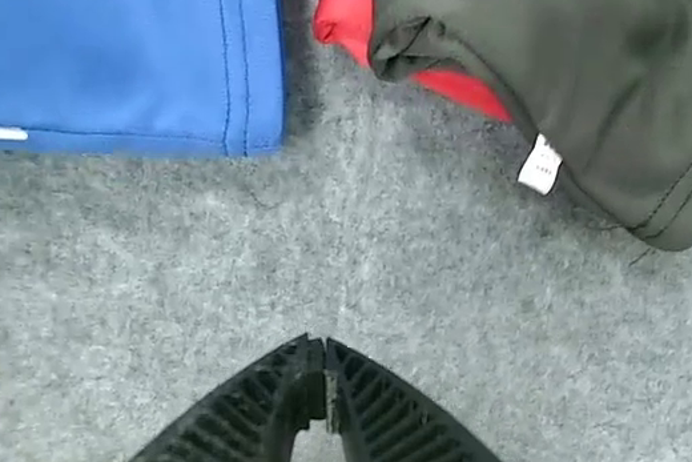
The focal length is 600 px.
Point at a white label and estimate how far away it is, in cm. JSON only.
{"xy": [538, 173], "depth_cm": 18.2}
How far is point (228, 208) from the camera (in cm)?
20.0
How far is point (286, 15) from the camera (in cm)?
19.9
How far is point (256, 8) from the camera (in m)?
0.183
